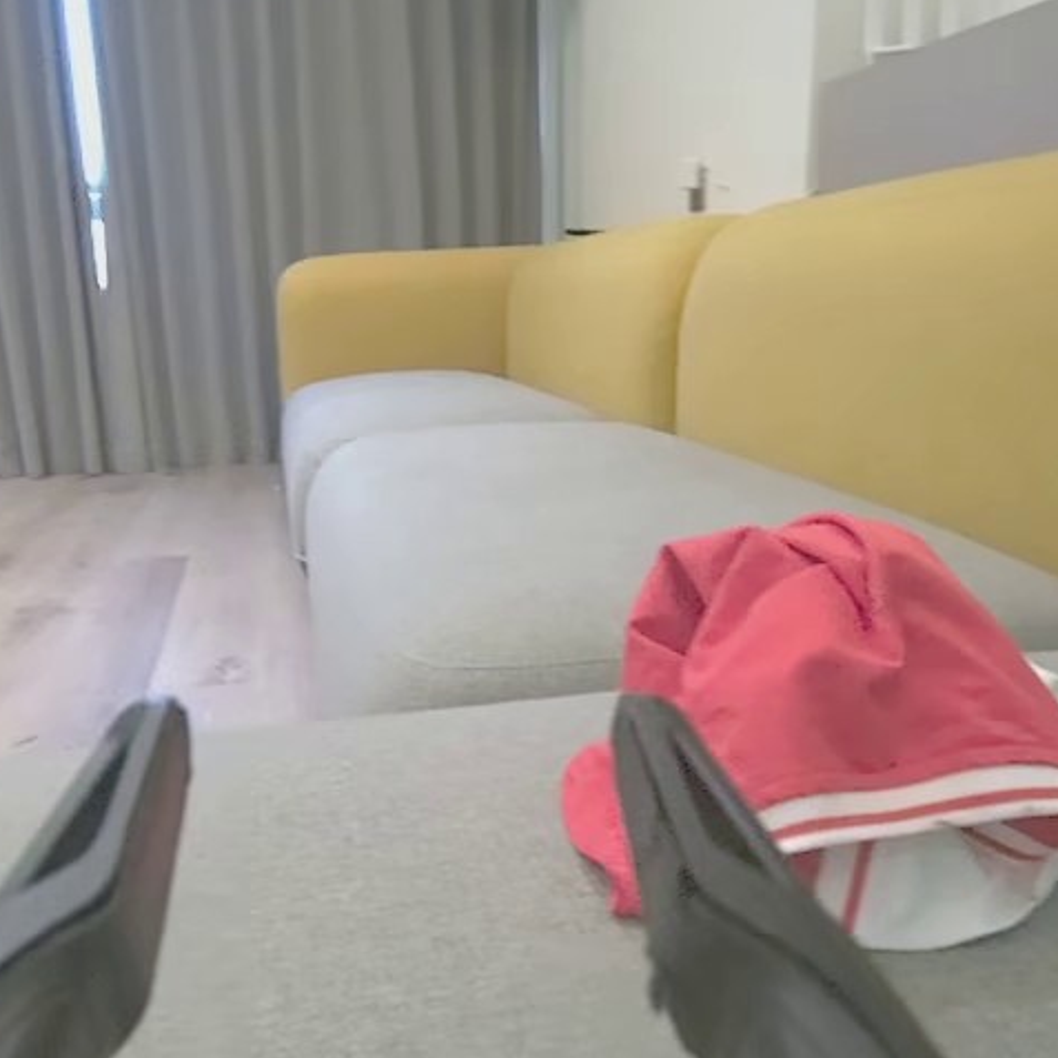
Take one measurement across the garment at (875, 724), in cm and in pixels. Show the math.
Physical size ≈ 15.3 cm
Edge pixels: (699, 536), (1039, 899)
Apparent size = √((1039 - 699)² + (899 - 536)²) = 497 px
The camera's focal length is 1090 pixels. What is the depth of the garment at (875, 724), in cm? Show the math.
Depth = focal length · physical size / apparent size = 1090 · 15.3 / 497 = 33.6 cm
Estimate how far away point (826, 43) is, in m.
1.837
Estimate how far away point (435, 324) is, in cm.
292.0
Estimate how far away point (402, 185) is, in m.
3.662
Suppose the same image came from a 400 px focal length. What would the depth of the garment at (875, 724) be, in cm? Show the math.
Depth = focal length · physical size / apparent size = 400 · 15.3 / 497 = 12.3 cm
